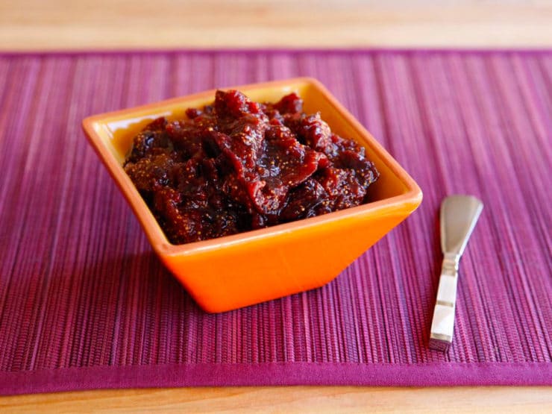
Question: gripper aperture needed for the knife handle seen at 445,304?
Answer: 1.1 cm

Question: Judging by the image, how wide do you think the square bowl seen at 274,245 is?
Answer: 14.0 cm

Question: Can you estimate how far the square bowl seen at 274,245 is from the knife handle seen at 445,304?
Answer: 11.1 cm

